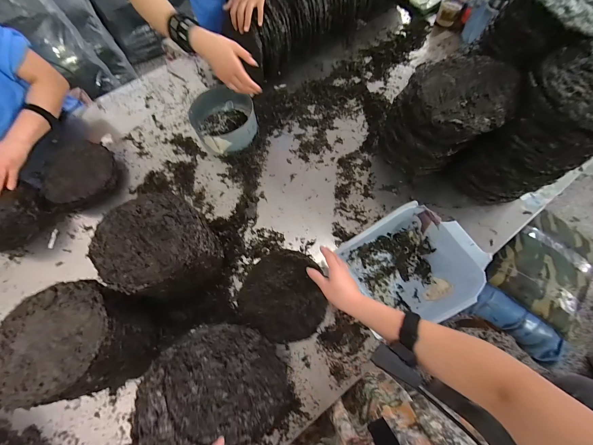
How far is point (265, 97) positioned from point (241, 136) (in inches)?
8.33

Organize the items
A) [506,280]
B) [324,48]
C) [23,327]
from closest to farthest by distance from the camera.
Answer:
[23,327] → [506,280] → [324,48]

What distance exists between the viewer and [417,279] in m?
0.629

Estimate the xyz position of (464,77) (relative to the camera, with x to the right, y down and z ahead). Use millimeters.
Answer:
(365, -314, 547)

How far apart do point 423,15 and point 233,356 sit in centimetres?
134.8

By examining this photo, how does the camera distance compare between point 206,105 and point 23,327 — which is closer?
point 23,327

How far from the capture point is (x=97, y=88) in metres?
1.263

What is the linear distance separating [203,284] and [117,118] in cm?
67.9

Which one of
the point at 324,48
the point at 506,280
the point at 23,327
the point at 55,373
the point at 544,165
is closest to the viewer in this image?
the point at 55,373

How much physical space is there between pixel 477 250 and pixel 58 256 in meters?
1.029

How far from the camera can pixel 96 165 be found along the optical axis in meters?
0.729

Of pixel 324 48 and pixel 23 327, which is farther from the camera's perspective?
pixel 324 48

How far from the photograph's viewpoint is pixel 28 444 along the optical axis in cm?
54.1

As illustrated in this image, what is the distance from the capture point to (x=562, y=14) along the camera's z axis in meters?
0.491

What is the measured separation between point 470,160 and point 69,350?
92.5 centimetres

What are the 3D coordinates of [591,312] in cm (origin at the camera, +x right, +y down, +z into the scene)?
(142.8, 43.8, 121.9)

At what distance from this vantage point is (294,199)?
731 millimetres

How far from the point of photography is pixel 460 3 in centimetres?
93.2

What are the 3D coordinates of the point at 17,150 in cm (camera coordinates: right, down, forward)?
(-74.5, -19.3, 67.3)

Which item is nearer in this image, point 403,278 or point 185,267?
point 185,267

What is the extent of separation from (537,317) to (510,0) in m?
0.836

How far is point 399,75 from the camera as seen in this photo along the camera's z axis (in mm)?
897

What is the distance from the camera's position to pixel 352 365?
1.881 ft
